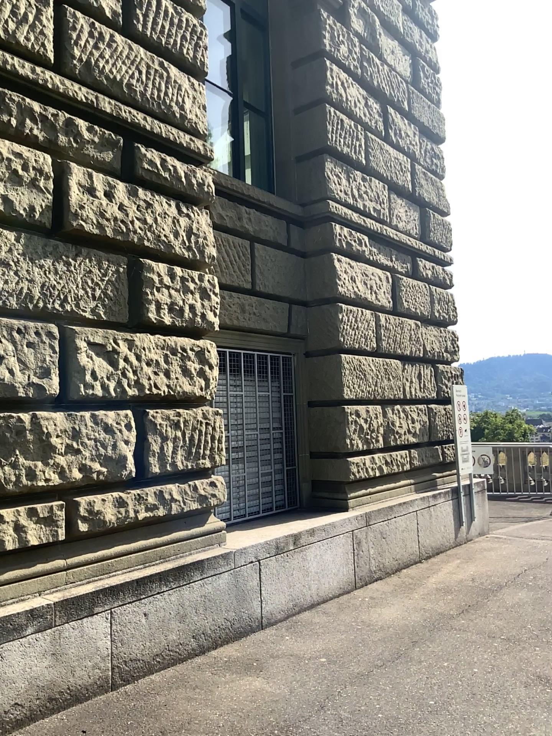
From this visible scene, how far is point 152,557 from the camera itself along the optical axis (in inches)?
155

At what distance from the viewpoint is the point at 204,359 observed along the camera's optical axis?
4453mm

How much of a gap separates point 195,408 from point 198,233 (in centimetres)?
131

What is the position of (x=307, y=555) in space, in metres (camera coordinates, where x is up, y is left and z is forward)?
(-1.58, -0.27, 4.95)

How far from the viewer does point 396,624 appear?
4.54 m

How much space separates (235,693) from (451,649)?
4.96 feet

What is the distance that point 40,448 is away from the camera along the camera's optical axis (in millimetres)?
3410

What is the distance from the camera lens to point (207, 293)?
179 inches

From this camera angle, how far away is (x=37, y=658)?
311cm

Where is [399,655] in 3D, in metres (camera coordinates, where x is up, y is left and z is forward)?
(-1.90, -0.80, 3.93)

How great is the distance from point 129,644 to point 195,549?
817 mm

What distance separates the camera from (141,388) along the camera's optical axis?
13.1 ft

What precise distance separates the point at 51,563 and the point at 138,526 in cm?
61

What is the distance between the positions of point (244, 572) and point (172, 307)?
1955 millimetres

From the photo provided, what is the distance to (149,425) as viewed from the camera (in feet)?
13.2

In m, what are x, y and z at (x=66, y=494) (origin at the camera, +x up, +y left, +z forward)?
(-0.77, 1.19, 3.50)

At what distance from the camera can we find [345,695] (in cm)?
334
